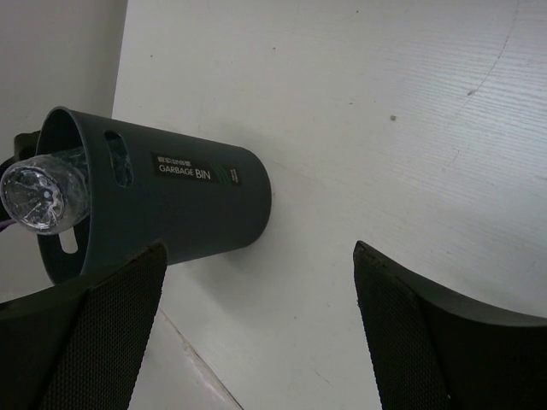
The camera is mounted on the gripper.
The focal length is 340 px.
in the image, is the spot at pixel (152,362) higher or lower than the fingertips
lower
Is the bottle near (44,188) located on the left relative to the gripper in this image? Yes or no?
yes
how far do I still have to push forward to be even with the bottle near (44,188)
~112 millimeters
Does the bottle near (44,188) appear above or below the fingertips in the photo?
above
